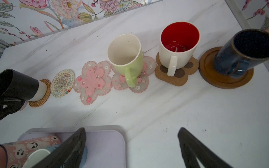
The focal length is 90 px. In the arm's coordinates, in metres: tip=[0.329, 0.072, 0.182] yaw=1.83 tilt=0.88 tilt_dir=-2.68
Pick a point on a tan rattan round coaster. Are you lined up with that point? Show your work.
Tan rattan round coaster: pixel (38, 103)
Going straight down, the gripper lands at: (145, 125)
Gap right in the image ≈ -0.399 m
Gap up in the image ≈ 0.069 m
Image right, in the arm's axes = (cos(yaw), sin(yaw)) = (cos(1.83), sin(1.83)) = (-0.256, 0.967)
Image up, in the arm's axes = (-sin(yaw), cos(yaw)) = (-0.967, -0.256)
Move = gap right · image right + gap up · image up = -0.399 · (-0.256, 0.967) + 0.069 · (-0.967, -0.256) = (0.035, -0.403) m
New position = tip + move = (0.329, 0.072) + (0.035, -0.403) = (0.364, -0.331) m
Distance to move = √(0.035² + (-0.403)²) = 0.405 m
Lined up (within 0.02 m)? 0.405 ≥ 0.02, so no
